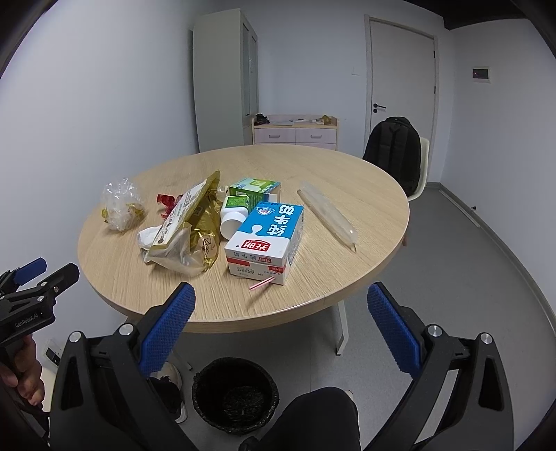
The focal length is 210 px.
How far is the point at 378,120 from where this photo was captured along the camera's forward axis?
84.18 inches

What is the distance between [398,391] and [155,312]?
98.7cm

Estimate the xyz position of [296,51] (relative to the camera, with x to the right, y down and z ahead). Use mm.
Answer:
(138, -1931, 1786)

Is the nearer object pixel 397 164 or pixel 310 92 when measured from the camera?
pixel 397 164

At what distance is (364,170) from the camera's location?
55.6 cm

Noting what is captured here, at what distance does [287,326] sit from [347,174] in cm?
75.9

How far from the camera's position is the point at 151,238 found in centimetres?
24.8

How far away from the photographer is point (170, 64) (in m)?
1.015

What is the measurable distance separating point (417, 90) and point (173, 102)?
2631 mm

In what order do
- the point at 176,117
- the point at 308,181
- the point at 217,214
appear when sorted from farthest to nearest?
the point at 176,117 → the point at 308,181 → the point at 217,214

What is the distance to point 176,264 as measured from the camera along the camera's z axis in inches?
8.58

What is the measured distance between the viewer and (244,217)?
0.932 feet

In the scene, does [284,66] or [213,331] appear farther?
[284,66]

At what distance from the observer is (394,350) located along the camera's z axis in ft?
0.246

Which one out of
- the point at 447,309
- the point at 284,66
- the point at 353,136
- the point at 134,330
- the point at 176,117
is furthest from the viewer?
the point at 353,136

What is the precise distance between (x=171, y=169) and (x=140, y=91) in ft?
2.364

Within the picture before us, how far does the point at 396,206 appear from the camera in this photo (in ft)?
1.213

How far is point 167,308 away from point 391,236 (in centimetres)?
29.8

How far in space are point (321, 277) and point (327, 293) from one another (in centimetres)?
2.4

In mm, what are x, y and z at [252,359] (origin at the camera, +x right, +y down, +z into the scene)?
(-135, 580, 794)

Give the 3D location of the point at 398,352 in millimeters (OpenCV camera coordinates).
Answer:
(50, 55, 71)

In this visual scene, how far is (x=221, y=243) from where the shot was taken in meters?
0.285

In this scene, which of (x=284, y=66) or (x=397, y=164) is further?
(x=284, y=66)
